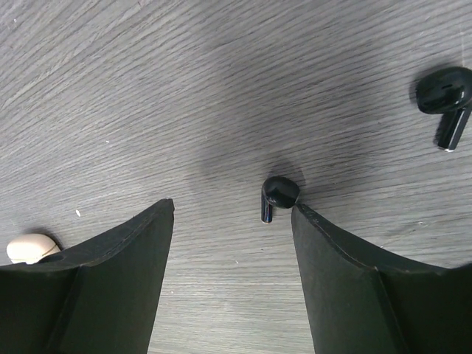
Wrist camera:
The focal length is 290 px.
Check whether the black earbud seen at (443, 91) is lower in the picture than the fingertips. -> no
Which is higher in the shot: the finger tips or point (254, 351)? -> the finger tips
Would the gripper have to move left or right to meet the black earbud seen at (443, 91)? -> right
